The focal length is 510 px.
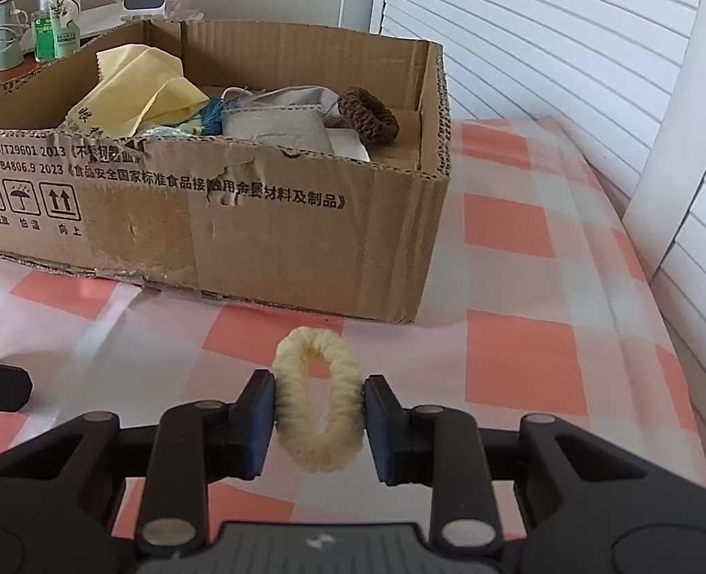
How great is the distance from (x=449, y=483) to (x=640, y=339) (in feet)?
0.722

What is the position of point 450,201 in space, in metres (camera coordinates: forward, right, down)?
(0.318, 0.063, -0.054)

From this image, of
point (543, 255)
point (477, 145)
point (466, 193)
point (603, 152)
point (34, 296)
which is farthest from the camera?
point (603, 152)

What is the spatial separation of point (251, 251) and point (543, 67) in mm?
423

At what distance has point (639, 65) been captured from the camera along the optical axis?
1.146 ft

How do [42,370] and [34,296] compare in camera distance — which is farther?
[34,296]

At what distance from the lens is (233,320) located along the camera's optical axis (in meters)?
0.224

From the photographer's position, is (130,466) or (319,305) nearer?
(130,466)

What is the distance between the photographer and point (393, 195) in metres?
0.182

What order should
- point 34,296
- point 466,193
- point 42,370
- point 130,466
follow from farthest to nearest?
point 466,193 → point 34,296 → point 42,370 → point 130,466

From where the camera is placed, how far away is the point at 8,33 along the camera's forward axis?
1.951 ft

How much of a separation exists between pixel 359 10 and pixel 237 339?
35.59 inches

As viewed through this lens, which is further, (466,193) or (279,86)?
(279,86)

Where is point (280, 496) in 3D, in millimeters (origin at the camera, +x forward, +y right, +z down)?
(165, -24, 73)

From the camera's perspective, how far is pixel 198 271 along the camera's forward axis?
0.715 ft

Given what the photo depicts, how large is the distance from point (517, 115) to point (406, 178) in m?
0.428

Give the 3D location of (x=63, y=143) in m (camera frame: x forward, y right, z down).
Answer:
(0.181, -0.120, -0.059)

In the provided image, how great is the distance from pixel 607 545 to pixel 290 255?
0.557ft

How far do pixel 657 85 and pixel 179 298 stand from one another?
1.263 feet

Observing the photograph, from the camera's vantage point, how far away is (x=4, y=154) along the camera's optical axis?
7.28 inches

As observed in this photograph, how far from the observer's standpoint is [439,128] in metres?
0.219

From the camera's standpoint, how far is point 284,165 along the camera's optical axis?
17.9 cm

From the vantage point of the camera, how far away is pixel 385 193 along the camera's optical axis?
0.595 feet
